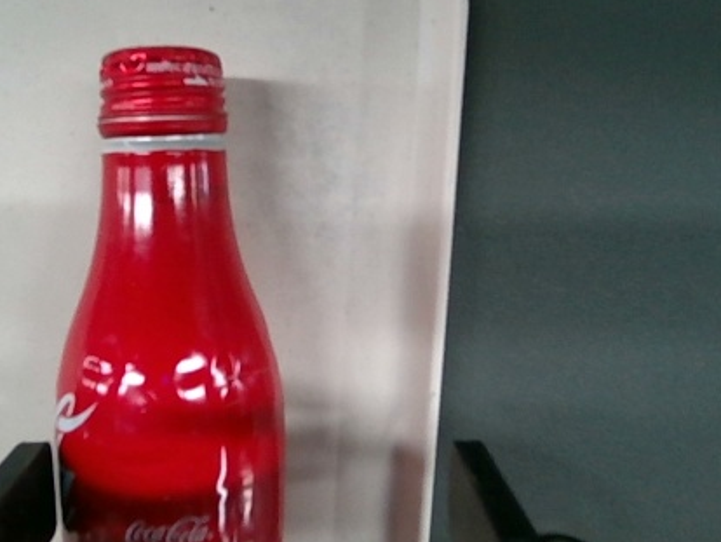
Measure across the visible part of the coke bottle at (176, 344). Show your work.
True span ~ 4.5 cm
Endpoints: (67, 344), (270, 344)
Span in pixels = 270 - 67 = 203 px
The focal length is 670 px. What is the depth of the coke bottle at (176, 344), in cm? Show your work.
Depth = focal length * true span / span in pixels = 670 * 4.5 / 203 = 14.9 cm
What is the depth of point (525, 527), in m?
0.106
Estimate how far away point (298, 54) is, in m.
0.185
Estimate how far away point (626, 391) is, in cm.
19.5
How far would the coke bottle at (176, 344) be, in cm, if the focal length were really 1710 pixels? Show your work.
Depth = focal length * true span / span in pixels = 1710 * 4.5 / 203 = 37.9 cm
